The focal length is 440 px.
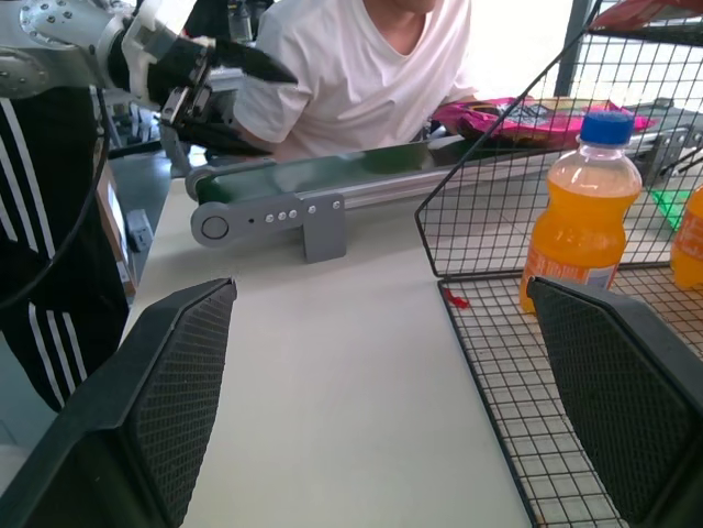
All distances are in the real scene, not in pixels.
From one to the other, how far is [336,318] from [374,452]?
5.04 inches

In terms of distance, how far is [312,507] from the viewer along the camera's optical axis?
231 millimetres

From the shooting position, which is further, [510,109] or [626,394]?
[510,109]

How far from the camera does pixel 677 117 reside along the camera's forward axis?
1.886ft

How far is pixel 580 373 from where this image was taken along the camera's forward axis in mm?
80

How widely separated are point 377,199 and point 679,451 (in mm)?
385

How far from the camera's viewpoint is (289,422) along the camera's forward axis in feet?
0.907

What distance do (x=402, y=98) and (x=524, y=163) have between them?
1.292ft

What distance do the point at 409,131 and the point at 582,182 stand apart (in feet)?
1.969

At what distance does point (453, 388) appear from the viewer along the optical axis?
0.295 m

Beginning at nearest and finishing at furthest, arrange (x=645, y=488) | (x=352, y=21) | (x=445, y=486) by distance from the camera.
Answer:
(x=645, y=488), (x=445, y=486), (x=352, y=21)

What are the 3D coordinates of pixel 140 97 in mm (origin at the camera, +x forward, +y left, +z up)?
(372, 179, 146)

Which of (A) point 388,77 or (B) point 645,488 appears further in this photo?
(A) point 388,77

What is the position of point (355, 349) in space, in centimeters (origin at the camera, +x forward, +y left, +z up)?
(33.1, -0.7, -6.4)

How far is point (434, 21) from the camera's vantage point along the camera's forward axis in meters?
0.791

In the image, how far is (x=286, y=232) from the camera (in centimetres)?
49.3

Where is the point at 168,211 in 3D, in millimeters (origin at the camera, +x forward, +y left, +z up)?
(579, 239, 71)

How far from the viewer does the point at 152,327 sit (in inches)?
2.75

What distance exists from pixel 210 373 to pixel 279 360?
24.8cm

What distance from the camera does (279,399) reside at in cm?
29.2

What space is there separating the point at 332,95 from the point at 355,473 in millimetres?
661

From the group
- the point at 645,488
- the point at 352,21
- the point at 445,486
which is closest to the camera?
the point at 645,488

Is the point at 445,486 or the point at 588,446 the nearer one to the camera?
the point at 588,446
